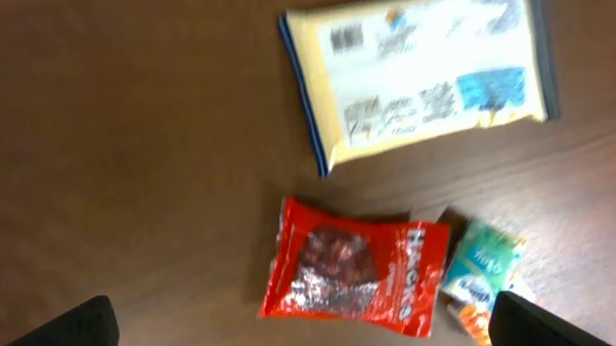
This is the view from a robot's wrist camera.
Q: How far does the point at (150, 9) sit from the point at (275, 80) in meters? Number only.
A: 0.115
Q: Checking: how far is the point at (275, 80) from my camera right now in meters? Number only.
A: 0.334
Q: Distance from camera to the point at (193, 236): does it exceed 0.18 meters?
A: Yep
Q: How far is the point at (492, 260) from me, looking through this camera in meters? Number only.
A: 0.351
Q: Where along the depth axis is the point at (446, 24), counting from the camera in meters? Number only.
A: 0.322
